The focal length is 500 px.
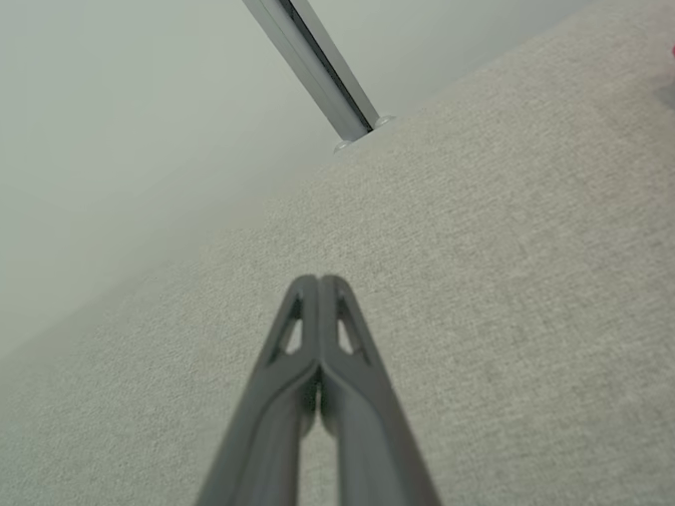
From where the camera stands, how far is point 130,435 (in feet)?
0.939

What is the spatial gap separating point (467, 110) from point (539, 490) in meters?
0.255

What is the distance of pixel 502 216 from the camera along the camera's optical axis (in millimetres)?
238

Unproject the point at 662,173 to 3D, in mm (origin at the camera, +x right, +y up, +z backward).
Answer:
(134, 33, -205)

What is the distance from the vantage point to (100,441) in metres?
0.301

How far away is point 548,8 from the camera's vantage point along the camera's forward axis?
604mm

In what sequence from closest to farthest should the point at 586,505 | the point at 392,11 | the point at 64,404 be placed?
the point at 586,505 < the point at 64,404 < the point at 392,11

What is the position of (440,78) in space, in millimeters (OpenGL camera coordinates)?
(136, 232, -662)

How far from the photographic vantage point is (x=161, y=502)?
235mm

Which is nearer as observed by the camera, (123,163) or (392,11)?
(392,11)

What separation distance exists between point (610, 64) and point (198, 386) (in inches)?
11.73

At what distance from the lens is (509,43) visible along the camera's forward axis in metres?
0.632

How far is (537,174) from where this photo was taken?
0.246 m

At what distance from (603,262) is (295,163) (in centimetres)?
59.2

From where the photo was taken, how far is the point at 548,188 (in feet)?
0.769

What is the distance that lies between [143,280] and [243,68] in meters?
0.336

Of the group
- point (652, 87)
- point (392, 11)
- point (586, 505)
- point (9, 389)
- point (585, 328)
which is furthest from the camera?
point (392, 11)

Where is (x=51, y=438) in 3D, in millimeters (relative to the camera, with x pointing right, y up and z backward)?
(-205, -133, -341)

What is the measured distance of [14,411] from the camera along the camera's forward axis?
42.1 cm

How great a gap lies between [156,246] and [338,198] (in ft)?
1.942

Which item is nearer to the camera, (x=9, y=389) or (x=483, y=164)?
(x=483, y=164)

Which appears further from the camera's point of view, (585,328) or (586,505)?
(585,328)

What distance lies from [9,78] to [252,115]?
1.115 feet
